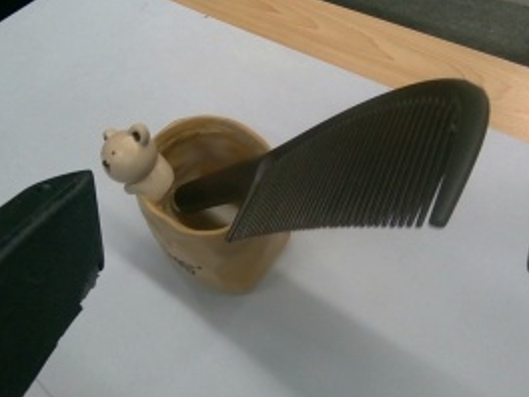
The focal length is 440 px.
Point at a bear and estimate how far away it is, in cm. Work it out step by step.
Position in the image: (137, 167)
Opposite edges: (111, 177), (156, 150)
Size in pixels = sqrt((156 - 111)^2 + (177 - 150)^2) = 52 px
True size ≈ 2.4 cm
Distance from the camera = focal length * true size / size in pixels = 440 * 2.4 / 52 = 20.3 cm
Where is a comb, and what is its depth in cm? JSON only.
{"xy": [373, 169], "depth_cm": 11.9}
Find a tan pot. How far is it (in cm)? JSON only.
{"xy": [205, 143], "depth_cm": 25.3}
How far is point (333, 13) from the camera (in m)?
0.446
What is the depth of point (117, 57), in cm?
41.0
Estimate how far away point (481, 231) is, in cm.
26.2
